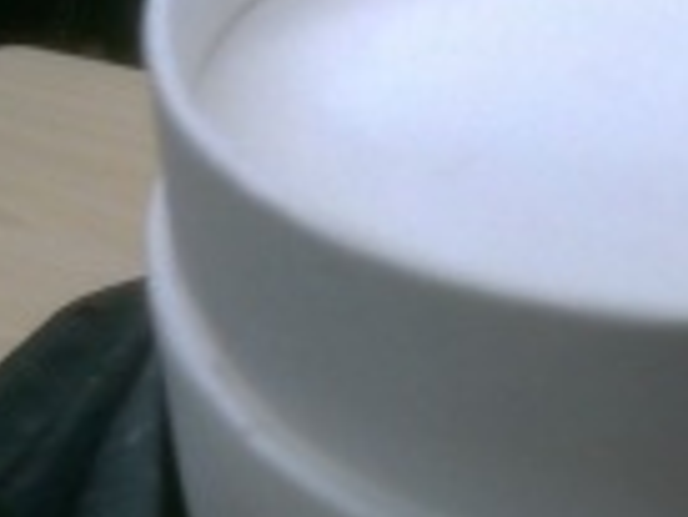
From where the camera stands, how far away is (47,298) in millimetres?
402

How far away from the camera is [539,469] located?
4.8cm

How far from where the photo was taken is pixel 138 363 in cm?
8.2

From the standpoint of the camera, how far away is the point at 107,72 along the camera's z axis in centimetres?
51.9

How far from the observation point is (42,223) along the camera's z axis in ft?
1.434

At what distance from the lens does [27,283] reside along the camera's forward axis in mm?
410

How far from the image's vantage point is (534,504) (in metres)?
0.049

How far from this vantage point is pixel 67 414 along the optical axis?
0.074 metres

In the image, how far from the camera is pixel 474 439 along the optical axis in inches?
1.90
